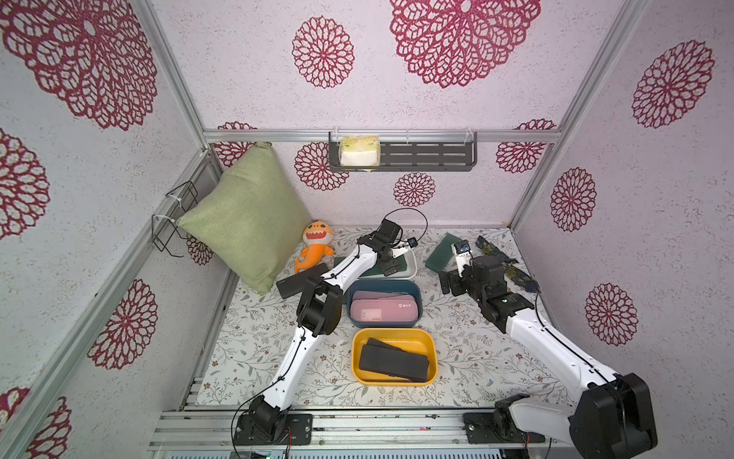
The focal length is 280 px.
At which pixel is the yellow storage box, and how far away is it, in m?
(381, 356), 0.834 m
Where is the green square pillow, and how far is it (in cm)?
(249, 213), 59.3 cm
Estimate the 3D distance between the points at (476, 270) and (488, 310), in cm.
9.5
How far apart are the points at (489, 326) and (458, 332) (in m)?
0.11
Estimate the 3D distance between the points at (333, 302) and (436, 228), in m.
0.74
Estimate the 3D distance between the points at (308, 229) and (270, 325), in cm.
39.1
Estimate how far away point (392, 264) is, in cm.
96.8
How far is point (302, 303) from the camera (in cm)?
67.3
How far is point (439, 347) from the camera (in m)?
0.91
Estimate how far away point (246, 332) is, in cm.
93.7
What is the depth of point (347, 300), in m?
0.94
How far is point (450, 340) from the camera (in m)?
0.92
